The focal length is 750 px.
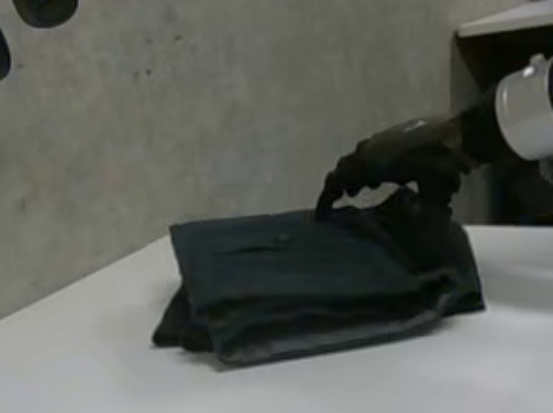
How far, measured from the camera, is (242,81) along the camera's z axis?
1.115m

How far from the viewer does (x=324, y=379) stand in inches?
20.34

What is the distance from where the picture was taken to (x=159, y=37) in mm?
977

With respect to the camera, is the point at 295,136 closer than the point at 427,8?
Yes

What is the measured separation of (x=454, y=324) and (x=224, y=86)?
61.5cm

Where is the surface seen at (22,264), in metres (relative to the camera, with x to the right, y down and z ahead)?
(-0.275, 0.064, 0.806)

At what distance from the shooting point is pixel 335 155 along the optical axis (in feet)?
4.360

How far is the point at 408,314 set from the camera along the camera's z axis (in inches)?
21.76

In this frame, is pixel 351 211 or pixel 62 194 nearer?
pixel 351 211

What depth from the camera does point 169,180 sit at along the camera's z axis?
99.2 cm

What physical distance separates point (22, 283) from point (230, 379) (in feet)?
1.185

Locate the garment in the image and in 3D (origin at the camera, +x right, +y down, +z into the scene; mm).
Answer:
[309,287], at (24, 60, 549)

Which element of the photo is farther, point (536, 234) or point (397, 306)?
point (536, 234)

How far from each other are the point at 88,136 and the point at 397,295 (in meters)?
0.477

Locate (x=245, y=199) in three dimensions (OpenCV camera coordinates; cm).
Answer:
(-4.6, -0.9, 112.6)

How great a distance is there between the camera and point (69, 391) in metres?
0.573

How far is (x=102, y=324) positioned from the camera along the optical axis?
2.308 ft

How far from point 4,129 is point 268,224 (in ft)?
1.034
